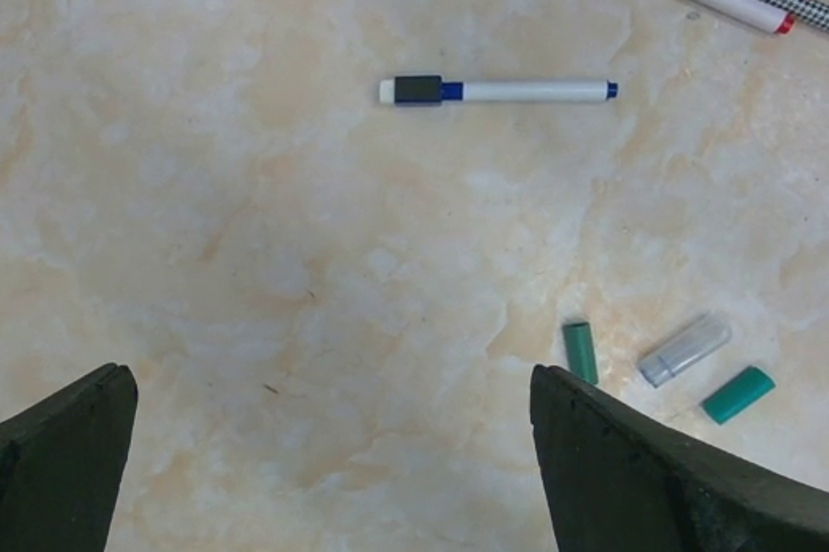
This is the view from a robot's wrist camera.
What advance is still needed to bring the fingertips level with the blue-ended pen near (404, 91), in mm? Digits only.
209
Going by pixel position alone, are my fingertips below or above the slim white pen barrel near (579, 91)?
Below
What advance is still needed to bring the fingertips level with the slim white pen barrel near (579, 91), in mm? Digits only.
199
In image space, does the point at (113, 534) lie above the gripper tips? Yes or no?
No
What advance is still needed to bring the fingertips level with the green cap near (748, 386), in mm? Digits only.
91
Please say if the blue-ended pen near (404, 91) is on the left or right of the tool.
right
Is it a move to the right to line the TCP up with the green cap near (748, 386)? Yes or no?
Yes
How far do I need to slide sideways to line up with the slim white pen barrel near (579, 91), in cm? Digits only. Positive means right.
12
